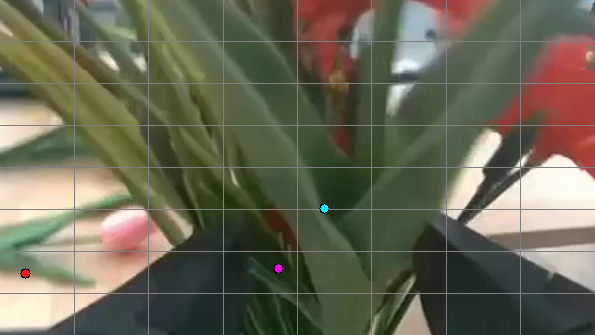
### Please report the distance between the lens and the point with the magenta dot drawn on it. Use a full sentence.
In camera coordinates, the point with the magenta dot drawn on it has a depth of 4 in.

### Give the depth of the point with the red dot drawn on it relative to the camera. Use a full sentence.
From the lens, the point with the red dot drawn on it is about 15 in away.

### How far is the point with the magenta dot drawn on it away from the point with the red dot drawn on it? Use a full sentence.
The point with the magenta dot drawn on it and the point with the red dot drawn on it sit about 13 in from each other.

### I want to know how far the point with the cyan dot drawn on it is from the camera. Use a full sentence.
The z-distance from the camera to the point with the cyan dot drawn on it is 4 in.

